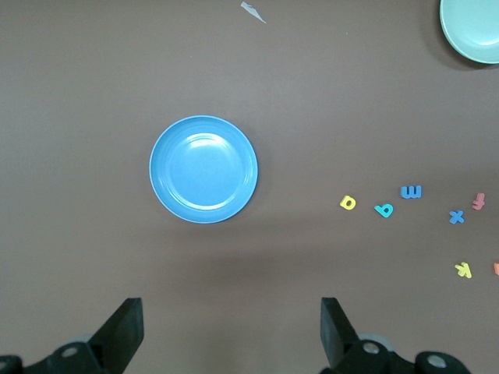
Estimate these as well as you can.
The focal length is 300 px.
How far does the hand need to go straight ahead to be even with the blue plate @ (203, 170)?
0.412 meters
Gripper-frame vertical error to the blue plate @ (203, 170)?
up by 0.064 meters
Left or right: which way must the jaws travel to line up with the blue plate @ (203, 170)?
left
